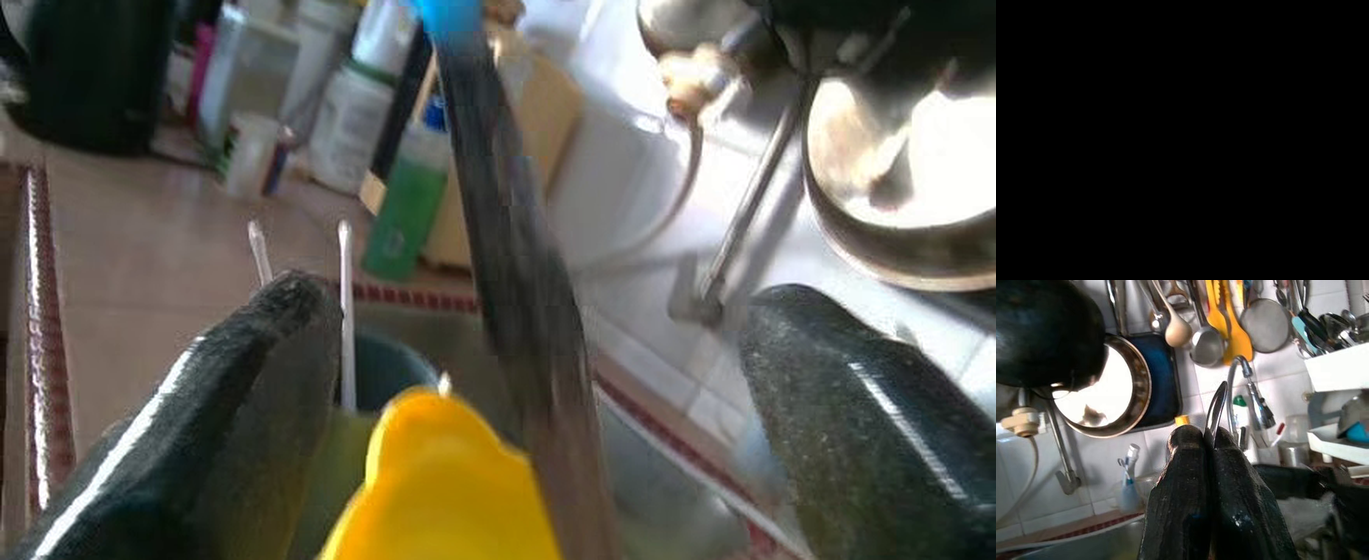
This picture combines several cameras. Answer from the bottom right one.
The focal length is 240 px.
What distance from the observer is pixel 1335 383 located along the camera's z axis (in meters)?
0.586

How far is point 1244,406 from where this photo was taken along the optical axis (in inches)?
26.77

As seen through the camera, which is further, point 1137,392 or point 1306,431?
point 1306,431

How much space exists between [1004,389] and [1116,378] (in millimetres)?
243

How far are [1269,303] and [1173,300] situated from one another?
303 millimetres

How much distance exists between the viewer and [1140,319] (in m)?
0.674

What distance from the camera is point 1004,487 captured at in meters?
0.628

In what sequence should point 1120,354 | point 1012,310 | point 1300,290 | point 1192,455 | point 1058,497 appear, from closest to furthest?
point 1192,455 < point 1012,310 < point 1120,354 < point 1058,497 < point 1300,290

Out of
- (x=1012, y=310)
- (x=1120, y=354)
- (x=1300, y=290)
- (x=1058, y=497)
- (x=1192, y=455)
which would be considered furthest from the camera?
(x=1300, y=290)

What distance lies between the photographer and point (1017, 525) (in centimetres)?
64.2

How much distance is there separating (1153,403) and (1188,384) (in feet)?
0.447

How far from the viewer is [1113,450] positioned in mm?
680

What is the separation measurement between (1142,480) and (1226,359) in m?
0.426

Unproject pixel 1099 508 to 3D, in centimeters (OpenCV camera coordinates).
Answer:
(-24.7, 26.0, 68.1)

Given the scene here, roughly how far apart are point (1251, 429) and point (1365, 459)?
27.1 cm

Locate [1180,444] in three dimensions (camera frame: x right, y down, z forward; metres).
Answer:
(-0.001, 0.009, 0.080)

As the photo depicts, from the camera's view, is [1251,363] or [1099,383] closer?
[1099,383]

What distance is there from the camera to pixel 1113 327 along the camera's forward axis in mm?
653

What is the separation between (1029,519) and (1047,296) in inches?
22.66

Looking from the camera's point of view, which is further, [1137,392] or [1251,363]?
[1251,363]

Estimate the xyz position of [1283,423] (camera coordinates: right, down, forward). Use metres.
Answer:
(0.305, 0.015, 0.713)

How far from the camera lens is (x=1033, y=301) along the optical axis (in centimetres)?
46.4

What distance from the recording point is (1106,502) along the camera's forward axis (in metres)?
0.684
